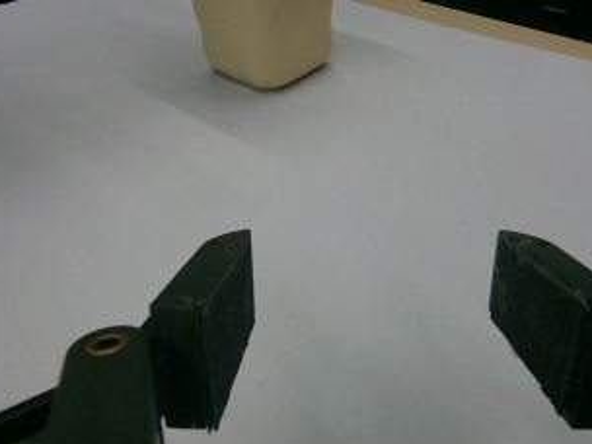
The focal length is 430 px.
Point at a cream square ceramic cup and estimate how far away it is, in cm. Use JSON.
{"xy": [265, 36], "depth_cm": 28.4}
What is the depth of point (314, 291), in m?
0.194
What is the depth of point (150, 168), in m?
0.259
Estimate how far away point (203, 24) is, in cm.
30.6
